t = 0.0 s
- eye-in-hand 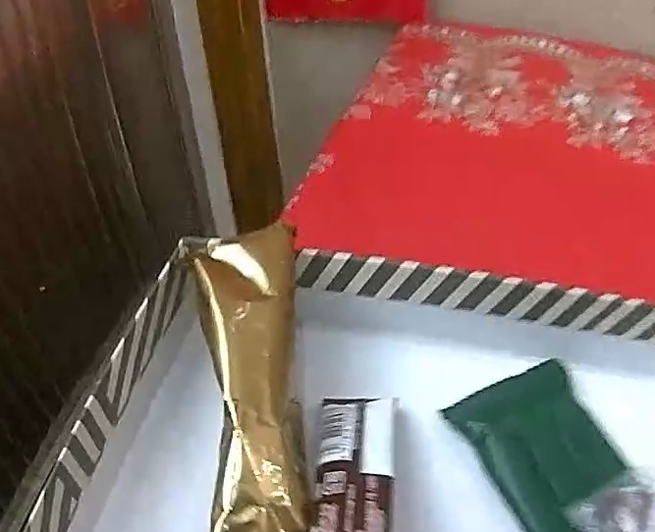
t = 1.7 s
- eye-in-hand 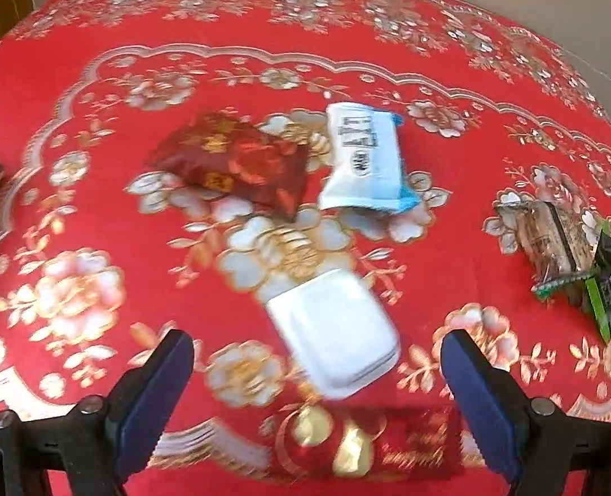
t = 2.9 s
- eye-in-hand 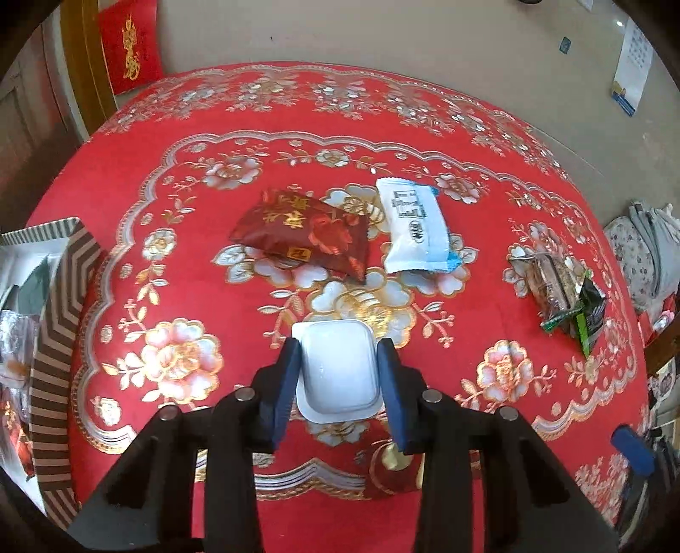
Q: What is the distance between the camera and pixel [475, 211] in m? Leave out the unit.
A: 0.202
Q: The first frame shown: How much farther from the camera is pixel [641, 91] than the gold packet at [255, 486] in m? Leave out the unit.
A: 0.304
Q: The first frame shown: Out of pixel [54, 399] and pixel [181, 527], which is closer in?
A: pixel [181, 527]
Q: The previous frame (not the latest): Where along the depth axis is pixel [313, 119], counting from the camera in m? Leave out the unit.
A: 0.209
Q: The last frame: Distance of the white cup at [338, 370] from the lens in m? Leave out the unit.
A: 0.110
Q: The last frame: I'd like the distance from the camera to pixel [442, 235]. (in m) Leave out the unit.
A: 0.147
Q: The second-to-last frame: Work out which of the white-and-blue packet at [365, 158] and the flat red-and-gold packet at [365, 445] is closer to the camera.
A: flat red-and-gold packet
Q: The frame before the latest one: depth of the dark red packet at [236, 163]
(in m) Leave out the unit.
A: 0.158
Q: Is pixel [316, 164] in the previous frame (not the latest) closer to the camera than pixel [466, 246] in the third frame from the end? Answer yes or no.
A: Yes.
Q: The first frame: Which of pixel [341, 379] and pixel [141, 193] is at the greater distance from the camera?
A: pixel [141, 193]
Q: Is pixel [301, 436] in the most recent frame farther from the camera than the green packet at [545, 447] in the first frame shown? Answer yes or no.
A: No.
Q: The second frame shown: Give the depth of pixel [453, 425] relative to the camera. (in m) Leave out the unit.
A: 0.130
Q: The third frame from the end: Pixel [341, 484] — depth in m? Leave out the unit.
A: 0.166
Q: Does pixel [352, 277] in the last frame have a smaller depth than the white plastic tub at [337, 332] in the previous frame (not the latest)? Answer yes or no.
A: No.
